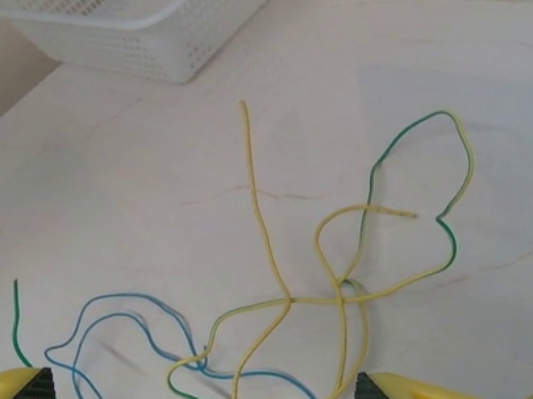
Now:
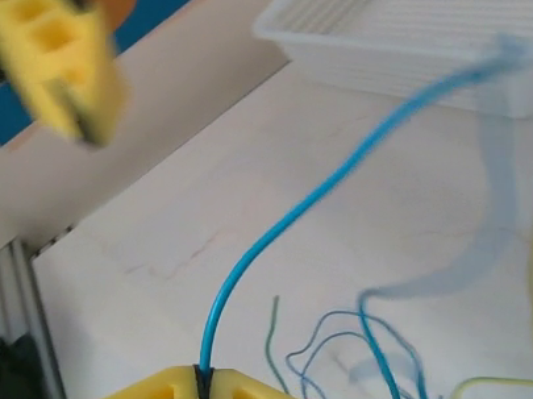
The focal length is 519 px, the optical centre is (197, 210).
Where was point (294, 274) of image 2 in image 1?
[56, 275]
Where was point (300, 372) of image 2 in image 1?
[69, 365]
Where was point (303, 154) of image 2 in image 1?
[57, 162]
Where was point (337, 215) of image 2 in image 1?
[94, 209]
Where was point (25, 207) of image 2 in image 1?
out of view
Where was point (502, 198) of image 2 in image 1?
[236, 161]
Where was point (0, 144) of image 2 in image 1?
out of view
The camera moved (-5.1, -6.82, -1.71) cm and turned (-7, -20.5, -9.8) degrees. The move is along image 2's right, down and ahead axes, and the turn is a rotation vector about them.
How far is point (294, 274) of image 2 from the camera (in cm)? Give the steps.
Match in image 1: (56, 275)
Lens distortion: small
With the camera's turn undone = (56, 275) rotated by (7, 20.5, 9.8) degrees = (242, 202)
Disparity in y = 202 − 274 = -72 px
Pixels from centre = 202 − 210 = -8 px
Depth = (focal length × move down − pixels from centre × move ahead) ÷ disparity = (519 × (-6.82) − (-8) × (-1.71)) ÷ (-72) = (-3539.58 − 13.68) ÷ (-72) = -3553.26 ÷ (-72) = 49.4 cm
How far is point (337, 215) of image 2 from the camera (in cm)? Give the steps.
Match in image 1: (94, 209)
Lens distortion: small
With the camera's turn undone = (94, 209) rotated by (7, 20.5, 9.8) degrees = (288, 143)
Disparity in y = 143 − 215 = -72 px
Pixels from centre = 143 − 210 = -67 px
Depth = (focal length × move down − pixels from centre × move ahead) ÷ disparity = (519 × (-6.82) − (-67) × (-1.71)) ÷ (-72) = (-3539.58 − 114.57) ÷ (-72) = -3654.15 ÷ (-72) = 50.8 cm
